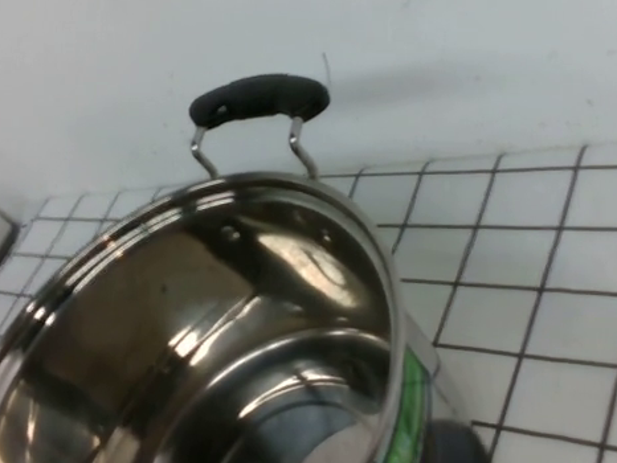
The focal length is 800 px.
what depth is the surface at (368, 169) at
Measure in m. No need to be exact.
0.54 metres
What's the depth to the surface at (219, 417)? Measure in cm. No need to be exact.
44 centimetres
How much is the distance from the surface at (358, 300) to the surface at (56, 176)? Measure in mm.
375 millimetres
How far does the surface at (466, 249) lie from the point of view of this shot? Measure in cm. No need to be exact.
47 centimetres
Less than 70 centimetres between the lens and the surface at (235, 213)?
Yes
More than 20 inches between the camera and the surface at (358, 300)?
No
